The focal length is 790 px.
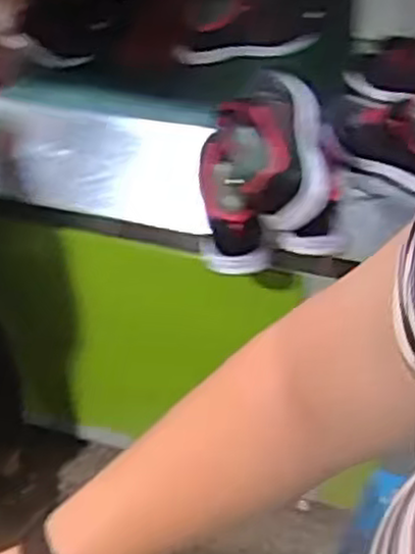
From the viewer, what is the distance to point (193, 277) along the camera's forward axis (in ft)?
4.438

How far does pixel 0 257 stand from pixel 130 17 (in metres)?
0.666

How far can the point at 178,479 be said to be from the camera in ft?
1.550

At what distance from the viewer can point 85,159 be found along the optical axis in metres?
1.277

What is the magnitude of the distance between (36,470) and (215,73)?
87.0cm

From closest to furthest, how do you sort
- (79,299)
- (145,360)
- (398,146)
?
(398,146)
(79,299)
(145,360)

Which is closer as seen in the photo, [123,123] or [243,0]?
[123,123]

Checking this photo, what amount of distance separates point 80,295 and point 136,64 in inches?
19.50

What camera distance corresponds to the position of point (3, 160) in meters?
1.265

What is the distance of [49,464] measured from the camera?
1652mm

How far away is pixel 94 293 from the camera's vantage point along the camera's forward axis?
133.5cm

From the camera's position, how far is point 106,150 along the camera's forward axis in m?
1.305

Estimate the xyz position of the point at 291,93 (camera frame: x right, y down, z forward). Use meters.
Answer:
(0.116, -0.254, 1.091)

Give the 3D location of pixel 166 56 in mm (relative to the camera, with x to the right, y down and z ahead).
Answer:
(-79, -428, 1534)

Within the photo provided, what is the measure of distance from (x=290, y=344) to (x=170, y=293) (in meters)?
0.927

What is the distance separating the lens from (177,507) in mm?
475

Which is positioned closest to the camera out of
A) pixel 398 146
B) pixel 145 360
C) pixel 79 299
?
pixel 398 146

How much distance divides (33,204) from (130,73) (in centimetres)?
43.9

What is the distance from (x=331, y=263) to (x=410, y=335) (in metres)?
0.771

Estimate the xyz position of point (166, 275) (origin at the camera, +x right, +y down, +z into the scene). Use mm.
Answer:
(-69, -2, 1336)

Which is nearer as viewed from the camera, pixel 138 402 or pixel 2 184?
pixel 2 184

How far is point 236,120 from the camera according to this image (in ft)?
3.220

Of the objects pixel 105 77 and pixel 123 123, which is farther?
pixel 105 77
